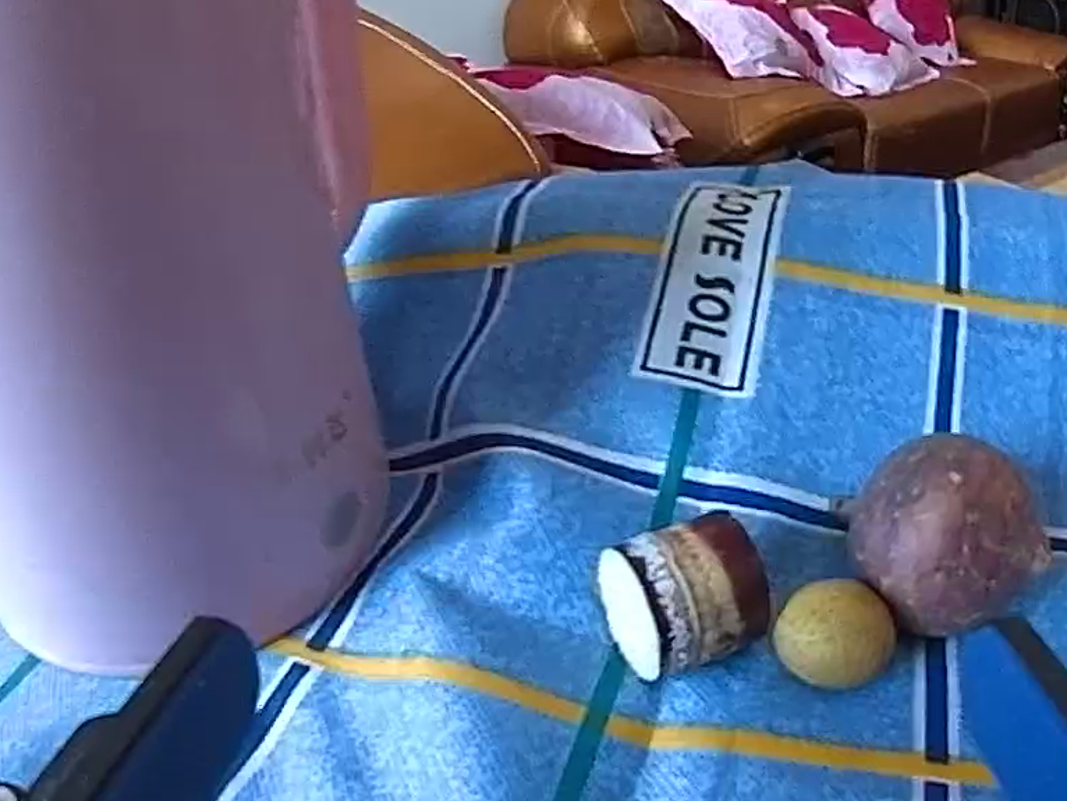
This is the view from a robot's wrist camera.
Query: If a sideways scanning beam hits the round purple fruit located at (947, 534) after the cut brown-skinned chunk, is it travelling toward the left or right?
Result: right
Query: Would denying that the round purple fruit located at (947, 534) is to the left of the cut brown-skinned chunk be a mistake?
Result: no
